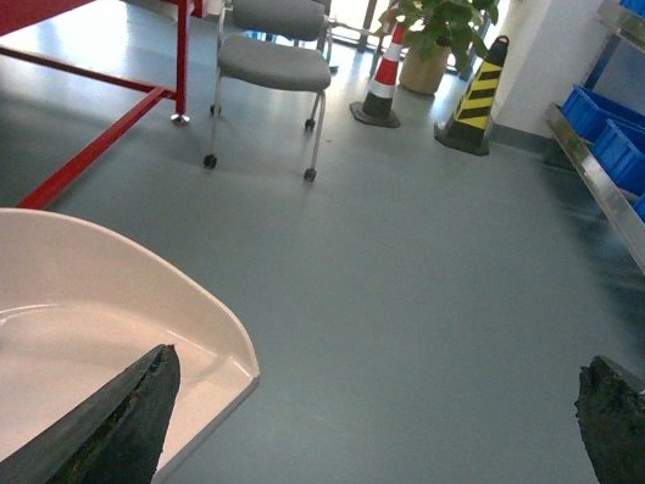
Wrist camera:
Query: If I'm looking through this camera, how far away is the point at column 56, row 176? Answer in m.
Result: Maybe 1.75 m.
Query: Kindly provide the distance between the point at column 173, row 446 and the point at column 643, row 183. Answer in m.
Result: ~2.37 m
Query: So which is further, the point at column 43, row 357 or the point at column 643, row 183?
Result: The point at column 643, row 183 is deeper.
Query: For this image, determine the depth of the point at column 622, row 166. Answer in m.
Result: Somewhere near 2.15 m.
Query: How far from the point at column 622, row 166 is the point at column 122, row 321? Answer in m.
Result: Just about 2.40 m.
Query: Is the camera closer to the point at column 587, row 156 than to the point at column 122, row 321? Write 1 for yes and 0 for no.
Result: 0
